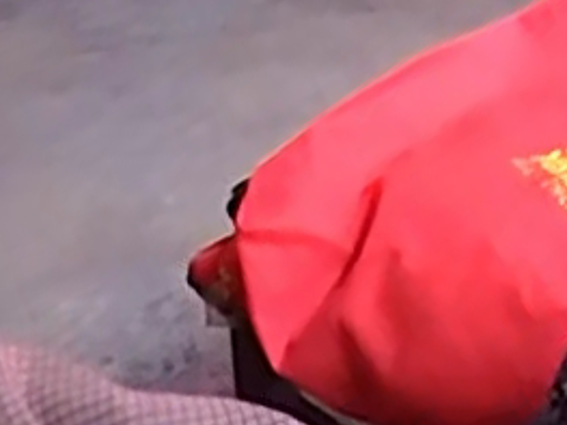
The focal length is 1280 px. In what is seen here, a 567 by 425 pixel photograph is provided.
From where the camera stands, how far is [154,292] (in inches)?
43.97

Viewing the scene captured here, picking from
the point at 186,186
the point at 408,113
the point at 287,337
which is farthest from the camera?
the point at 186,186

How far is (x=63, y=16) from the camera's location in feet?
4.889

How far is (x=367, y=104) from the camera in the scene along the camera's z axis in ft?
2.279

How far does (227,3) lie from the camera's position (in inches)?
57.86

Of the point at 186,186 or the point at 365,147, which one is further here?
the point at 186,186

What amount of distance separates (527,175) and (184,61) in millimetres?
799

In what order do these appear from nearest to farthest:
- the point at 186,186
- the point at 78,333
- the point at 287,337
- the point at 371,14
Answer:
1. the point at 287,337
2. the point at 78,333
3. the point at 186,186
4. the point at 371,14

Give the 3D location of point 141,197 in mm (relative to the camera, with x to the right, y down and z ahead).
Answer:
(-133, -14, 1208)

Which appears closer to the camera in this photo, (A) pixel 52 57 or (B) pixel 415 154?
(B) pixel 415 154

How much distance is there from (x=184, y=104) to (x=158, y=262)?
21.1 centimetres

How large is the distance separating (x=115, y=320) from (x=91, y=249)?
101 millimetres

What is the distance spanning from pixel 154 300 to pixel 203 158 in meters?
0.176

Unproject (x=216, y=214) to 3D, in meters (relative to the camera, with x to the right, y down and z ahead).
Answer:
(-0.061, 0.002, 1.177)

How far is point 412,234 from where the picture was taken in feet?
1.967

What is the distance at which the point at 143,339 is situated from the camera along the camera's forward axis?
1078 millimetres

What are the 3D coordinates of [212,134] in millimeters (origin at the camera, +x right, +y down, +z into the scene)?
(-69, -76, 1248)

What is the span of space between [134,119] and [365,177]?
0.665m

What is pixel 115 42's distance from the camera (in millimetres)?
1421

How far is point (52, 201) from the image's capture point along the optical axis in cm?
121.4

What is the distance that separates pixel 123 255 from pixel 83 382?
2.244 ft

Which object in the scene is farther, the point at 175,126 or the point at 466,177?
the point at 175,126

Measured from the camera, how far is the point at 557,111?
67.5 centimetres
